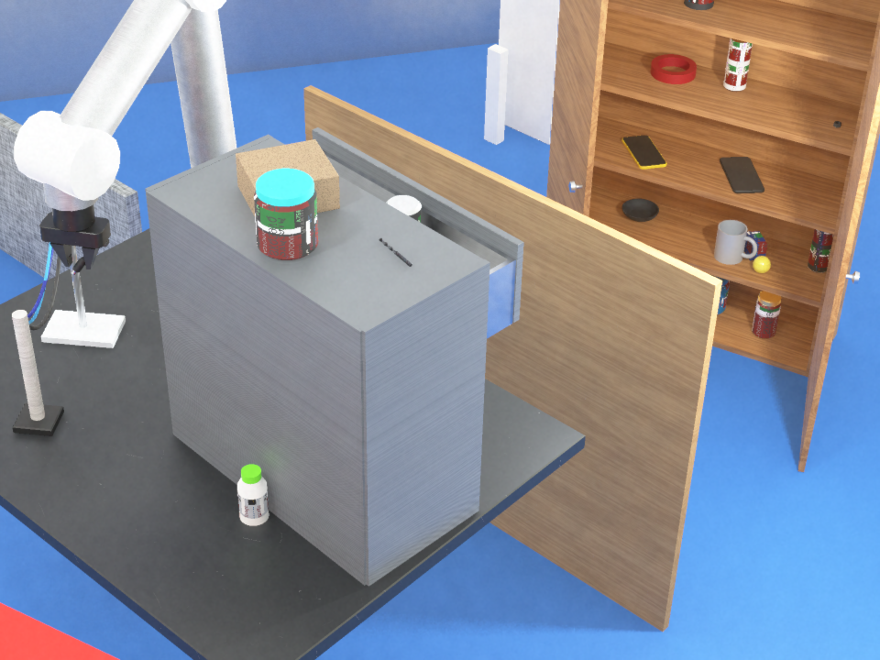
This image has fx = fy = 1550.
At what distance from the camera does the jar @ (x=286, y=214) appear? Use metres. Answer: 2.06 m
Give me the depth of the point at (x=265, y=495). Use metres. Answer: 2.34 m
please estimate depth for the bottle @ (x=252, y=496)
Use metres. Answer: 2.32 m
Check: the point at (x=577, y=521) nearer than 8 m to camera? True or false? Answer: True
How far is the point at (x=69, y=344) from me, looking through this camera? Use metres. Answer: 2.70 m
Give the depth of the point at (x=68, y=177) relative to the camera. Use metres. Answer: 2.18 m
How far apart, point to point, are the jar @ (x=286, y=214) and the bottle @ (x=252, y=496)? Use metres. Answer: 0.49 m
